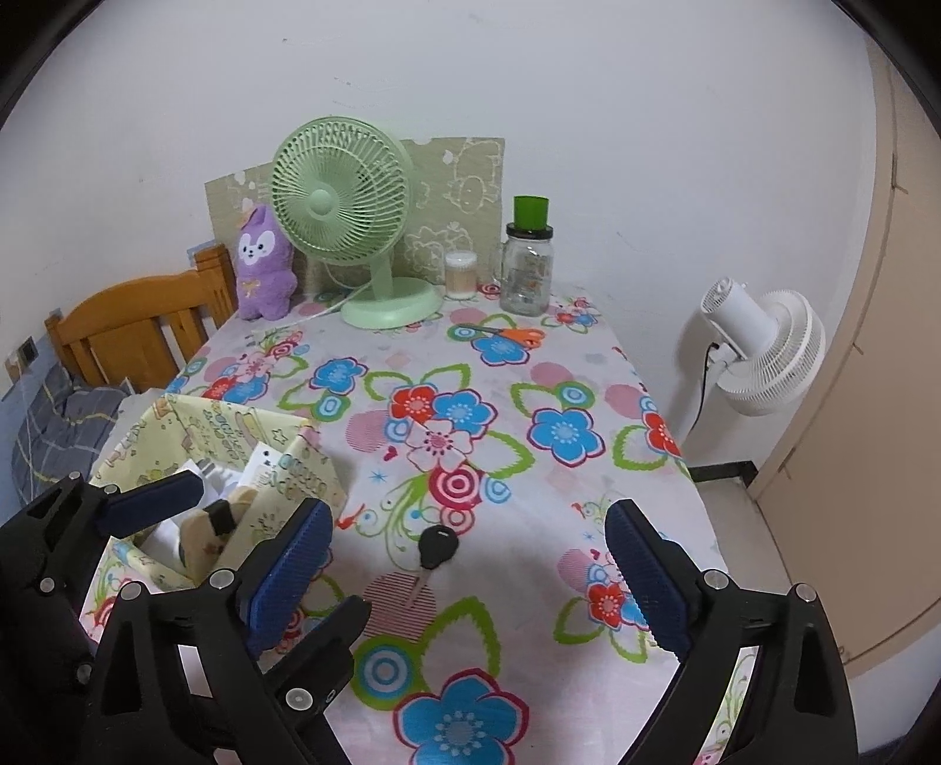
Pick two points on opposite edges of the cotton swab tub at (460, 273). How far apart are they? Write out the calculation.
Real size ≈ 8.5 cm
Opposite edges: (461, 250), (461, 299)
Size in pixels = 299 - 250 = 49 px
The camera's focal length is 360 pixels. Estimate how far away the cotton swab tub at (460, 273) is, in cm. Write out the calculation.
Distance = focal length × real size / size in pixels = 360 × 8.5 / 49 = 62.4 cm
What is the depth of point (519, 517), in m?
0.289
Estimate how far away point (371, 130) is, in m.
0.326
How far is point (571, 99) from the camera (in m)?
0.437
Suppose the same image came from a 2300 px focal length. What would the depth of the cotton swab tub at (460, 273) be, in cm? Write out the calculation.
Distance = focal length × real size / size in pixels = 2300 × 8.5 / 49 = 399.0 cm
